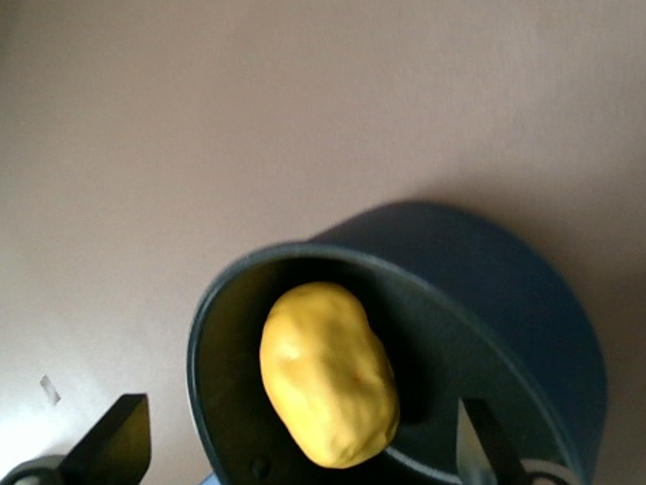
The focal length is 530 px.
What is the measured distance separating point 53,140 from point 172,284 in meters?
0.159

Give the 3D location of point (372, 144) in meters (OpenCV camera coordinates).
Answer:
(0.024, -0.048, 0.255)

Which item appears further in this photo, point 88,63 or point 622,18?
point 88,63

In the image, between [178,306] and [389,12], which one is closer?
[389,12]

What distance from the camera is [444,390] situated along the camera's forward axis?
0.249 meters

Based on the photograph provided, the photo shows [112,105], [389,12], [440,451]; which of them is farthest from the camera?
[112,105]

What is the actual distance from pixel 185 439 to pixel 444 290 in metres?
0.341

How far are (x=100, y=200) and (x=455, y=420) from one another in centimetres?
30.6

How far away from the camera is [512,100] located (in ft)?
0.695

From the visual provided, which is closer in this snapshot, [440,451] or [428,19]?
[428,19]

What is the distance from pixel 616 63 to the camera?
7.35 inches

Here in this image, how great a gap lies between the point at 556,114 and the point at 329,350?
13.2cm

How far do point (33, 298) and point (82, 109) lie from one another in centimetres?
23.2

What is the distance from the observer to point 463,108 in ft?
0.737

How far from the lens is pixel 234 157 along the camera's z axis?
31.3cm

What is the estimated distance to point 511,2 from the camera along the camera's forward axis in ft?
0.659

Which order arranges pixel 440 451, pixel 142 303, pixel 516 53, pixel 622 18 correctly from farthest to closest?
pixel 142 303
pixel 440 451
pixel 516 53
pixel 622 18

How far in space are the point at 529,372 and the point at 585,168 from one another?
0.093 m

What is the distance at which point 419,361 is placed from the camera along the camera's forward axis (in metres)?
0.251

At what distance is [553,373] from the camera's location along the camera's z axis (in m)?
0.171

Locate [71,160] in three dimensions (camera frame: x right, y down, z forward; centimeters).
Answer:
(-19.7, -6.5, 41.8)

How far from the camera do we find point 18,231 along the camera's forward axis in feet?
1.661

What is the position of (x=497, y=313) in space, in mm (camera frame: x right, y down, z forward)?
(57, 23, 173)
